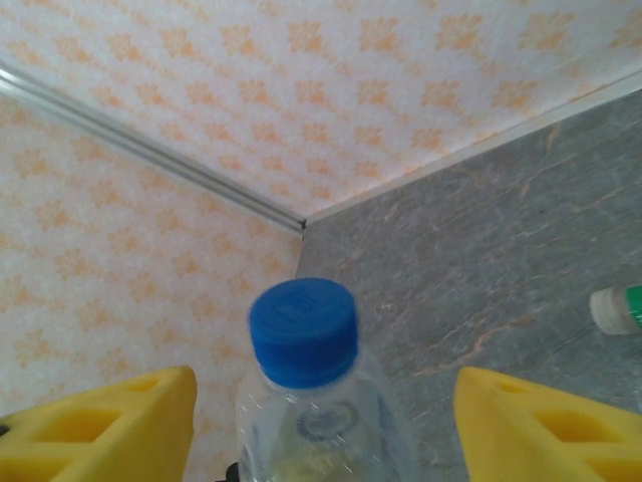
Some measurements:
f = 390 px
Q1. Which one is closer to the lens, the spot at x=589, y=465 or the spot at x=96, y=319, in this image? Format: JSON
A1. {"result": "spot at x=589, y=465"}

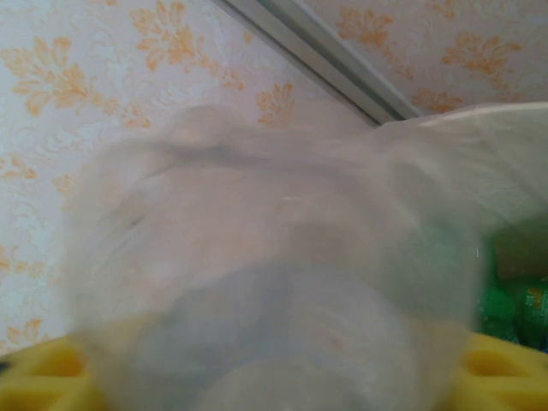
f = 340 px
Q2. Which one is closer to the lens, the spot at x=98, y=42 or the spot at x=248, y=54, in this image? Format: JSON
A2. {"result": "spot at x=98, y=42"}

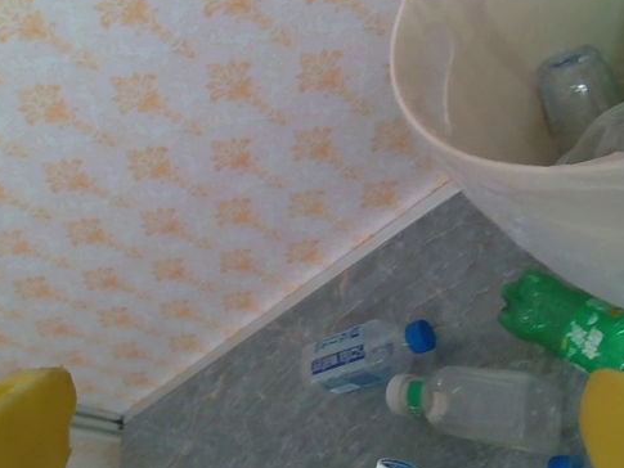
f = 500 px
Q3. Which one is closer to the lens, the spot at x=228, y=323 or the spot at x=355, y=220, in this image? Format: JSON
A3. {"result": "spot at x=355, y=220"}

